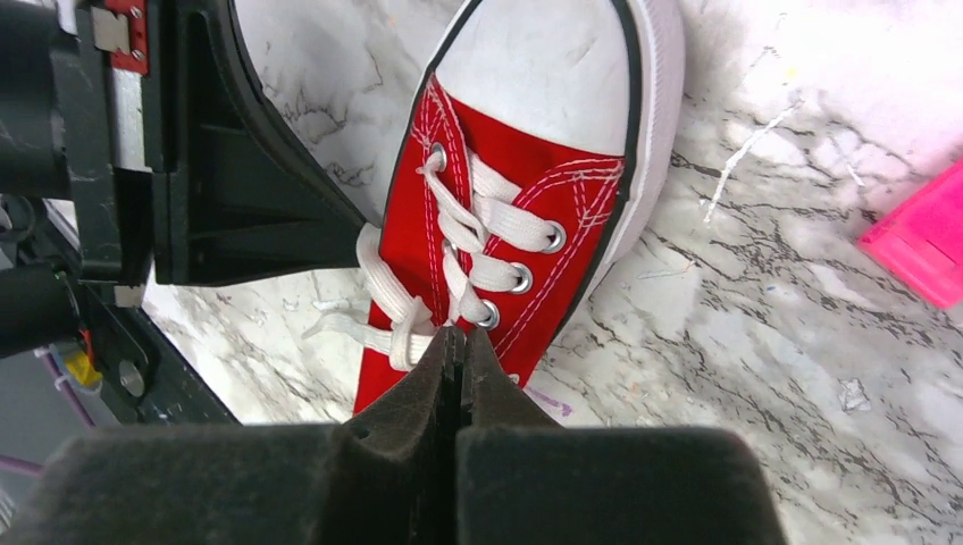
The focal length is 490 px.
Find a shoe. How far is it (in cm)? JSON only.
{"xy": [533, 164], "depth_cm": 13.9}
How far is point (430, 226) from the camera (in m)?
0.18
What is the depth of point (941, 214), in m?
0.12
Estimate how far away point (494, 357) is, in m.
0.12
